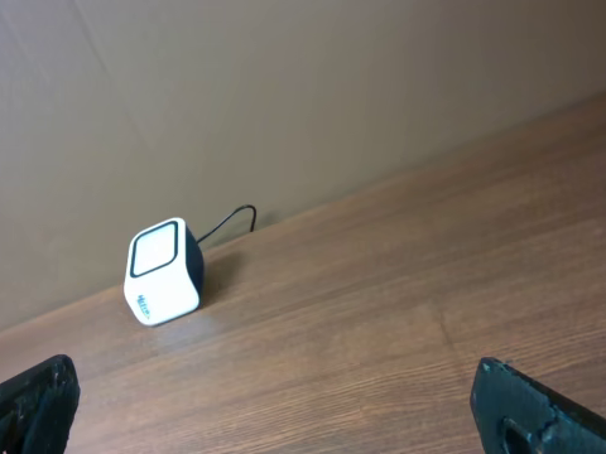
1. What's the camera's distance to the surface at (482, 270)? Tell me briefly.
It's about 37.4 centimetres away.
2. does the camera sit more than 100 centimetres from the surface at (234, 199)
nope
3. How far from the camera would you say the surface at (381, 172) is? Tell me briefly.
I'd say 64.1 centimetres.
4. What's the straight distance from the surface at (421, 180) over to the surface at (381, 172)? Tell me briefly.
Roughly 8.3 centimetres.
